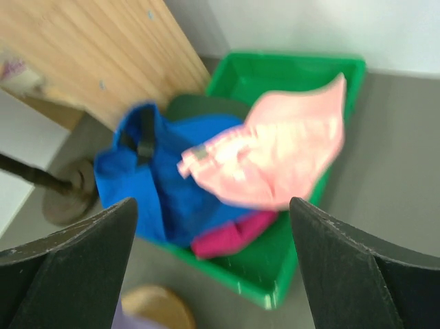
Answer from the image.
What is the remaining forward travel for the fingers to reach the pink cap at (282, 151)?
0.197 m

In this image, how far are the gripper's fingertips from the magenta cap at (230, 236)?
0.215 m

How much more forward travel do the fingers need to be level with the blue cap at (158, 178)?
0.153 m

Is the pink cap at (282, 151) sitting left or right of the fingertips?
Right

